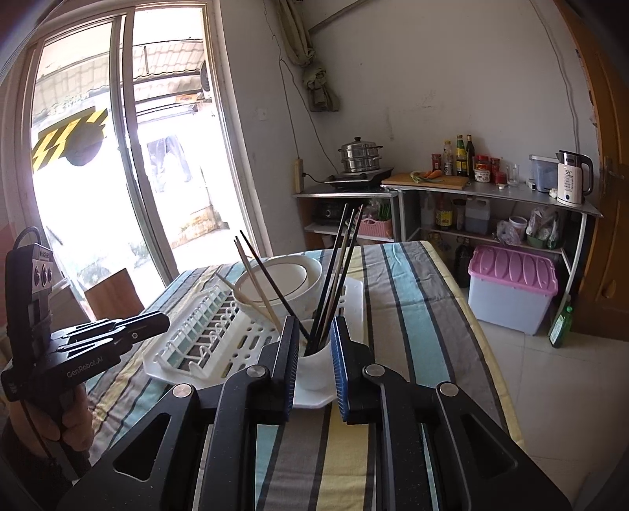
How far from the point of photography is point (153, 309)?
54.6 centimetres

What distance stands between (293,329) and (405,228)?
4.340 ft

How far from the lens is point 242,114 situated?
4.037 feet

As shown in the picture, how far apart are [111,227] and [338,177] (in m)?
1.379

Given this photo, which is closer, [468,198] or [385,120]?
[468,198]

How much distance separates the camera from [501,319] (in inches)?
39.10

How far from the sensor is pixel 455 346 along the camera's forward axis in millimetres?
287

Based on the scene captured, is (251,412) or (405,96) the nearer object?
(251,412)

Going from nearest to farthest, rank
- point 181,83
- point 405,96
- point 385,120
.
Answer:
point 405,96, point 385,120, point 181,83

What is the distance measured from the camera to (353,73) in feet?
4.443

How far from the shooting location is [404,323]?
0.359 metres

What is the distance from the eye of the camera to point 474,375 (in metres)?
0.235

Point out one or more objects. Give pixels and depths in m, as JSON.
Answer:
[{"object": "table", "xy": [413, 307], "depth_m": 0.385}, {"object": "white cup", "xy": [315, 368], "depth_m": 0.255}, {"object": "white bowl", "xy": [283, 281], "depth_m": 0.429}, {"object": "pink-lidded bin", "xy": [513, 287], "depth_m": 0.871}, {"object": "white dish rack", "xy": [205, 334], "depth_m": 0.415}]

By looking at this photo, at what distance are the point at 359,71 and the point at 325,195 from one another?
3.337 feet

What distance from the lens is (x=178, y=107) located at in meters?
2.388

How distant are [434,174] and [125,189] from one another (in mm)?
1697

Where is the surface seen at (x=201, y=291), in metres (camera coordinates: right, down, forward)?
(-0.291, 0.071, 0.588)

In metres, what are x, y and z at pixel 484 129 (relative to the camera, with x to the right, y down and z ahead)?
(1.031, -0.801, 1.003)
